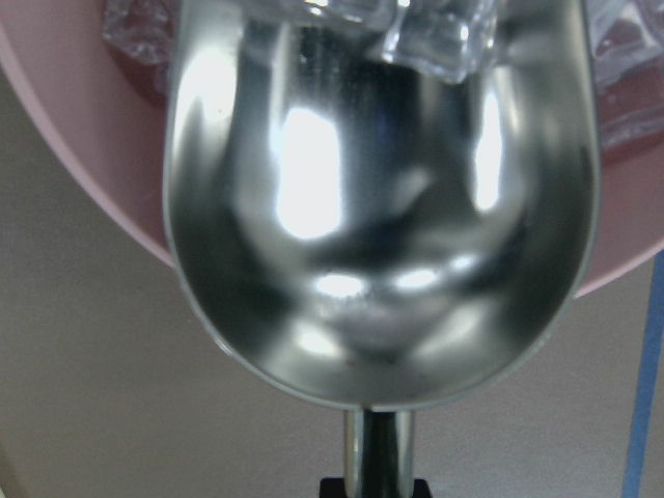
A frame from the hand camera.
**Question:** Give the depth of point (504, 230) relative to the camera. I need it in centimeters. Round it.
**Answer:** around 12 cm

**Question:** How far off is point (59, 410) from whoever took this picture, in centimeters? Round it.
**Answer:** around 24 cm

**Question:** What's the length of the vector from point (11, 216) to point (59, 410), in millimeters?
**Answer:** around 103 mm

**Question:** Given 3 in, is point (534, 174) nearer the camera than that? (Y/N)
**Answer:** N

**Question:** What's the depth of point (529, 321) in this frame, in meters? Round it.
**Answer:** around 0.12 m

